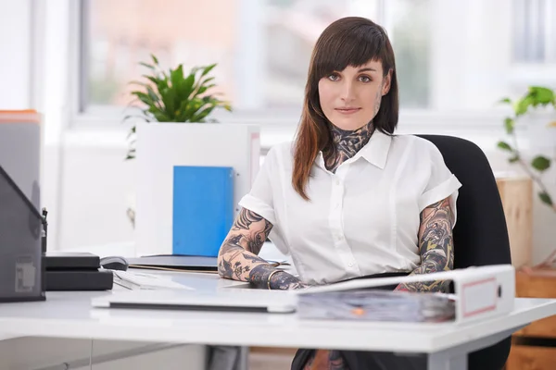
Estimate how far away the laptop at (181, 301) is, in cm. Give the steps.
Endpoints: (94, 297), (296, 304)
Actual size ≈ 36.0 cm
Size in pixels = √((296 - 94)² + (304 - 297)²) = 202 px
Focal length ≈ 1340 px
Distance = focal length × actual size / size in pixels = 1340 × 36.0 / 202 = 238.8 cm
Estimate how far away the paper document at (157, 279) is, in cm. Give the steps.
Endpoints: (116, 275), (190, 287)
Actual size ≈ 15.9 cm
Size in pixels = √((190 - 116)² + (287 - 275)²) = 75 px
Distance = focal length × actual size / size in pixels = 1340 × 15.9 / 75 = 284.1 cm
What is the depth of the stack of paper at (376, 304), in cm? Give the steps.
Endpoints: (297, 303), (455, 308)
Actual size ≈ 26.7 cm
Size in pixels = √((455 - 297)² + (308 - 303)²) = 158 px
Distance = focal length × actual size / size in pixels = 1340 × 26.7 / 158 = 226.4 cm
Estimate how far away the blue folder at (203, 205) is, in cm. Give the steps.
Endpoints: (203, 166), (203, 256)
Actual size ≈ 23.6 cm
Size in pixels = 256 - 166 = 90 px
Distance = focal length × actual size / size in pixels = 1340 × 23.6 / 90 = 351.4 cm
